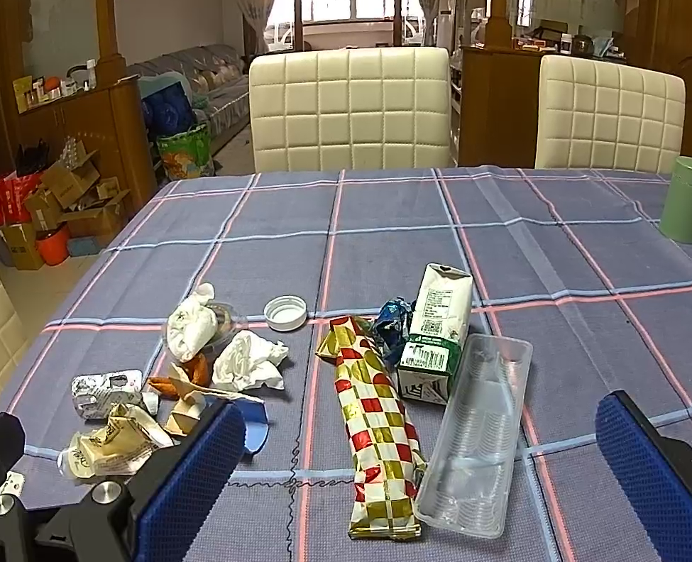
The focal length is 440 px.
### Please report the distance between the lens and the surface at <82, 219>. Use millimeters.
2116 mm

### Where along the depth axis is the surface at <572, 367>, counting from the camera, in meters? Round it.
0.32 m

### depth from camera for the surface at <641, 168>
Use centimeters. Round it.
81 cm

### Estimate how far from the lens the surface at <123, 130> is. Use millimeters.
2071 mm

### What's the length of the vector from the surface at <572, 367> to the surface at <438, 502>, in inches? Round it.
7 in

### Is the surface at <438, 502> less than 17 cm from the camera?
nope

